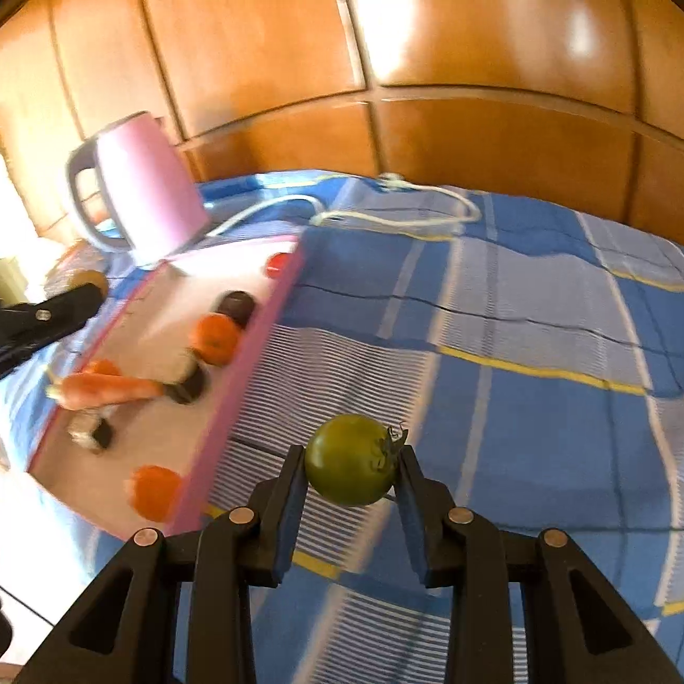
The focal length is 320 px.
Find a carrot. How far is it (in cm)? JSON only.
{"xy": [80, 390], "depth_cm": 18.5}
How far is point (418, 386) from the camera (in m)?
0.199
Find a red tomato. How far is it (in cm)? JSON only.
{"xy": [276, 262], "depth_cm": 28.9}
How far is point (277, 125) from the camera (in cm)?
40.5
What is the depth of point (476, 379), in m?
0.195
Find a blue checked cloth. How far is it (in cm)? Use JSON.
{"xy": [580, 373], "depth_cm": 17.9}
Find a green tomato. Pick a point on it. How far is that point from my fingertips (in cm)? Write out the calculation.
Where the fingertips would meet: at (351, 456), depth ≈ 12.9 cm
Green tomato: at (349, 464), depth ≈ 10.0 cm
Ahead = object depth − fingertip depth = 10.0 − 12.9 = -2.9 cm
Right of the fingertips ≈ -0.1 cm
Down from the fingertips ≈ -0.6 cm
Total distance = √(ahead² + right² + down²) = √((-2.9)² + (-0.1)² + (-0.6)²) = 3.0 cm
